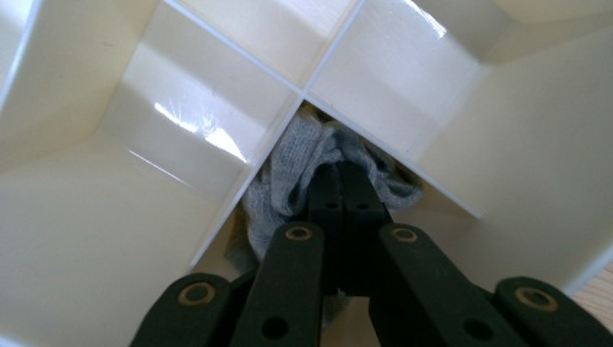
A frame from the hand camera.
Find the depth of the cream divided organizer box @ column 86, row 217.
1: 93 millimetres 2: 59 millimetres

1

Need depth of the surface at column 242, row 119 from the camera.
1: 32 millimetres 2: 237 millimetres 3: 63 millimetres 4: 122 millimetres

4

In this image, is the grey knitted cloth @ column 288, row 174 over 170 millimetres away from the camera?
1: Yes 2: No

2

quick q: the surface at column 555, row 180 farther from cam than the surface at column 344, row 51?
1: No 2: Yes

1

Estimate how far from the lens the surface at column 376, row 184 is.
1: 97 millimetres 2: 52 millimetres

1

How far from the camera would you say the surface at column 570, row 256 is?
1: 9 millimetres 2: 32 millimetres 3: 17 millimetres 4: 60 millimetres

4

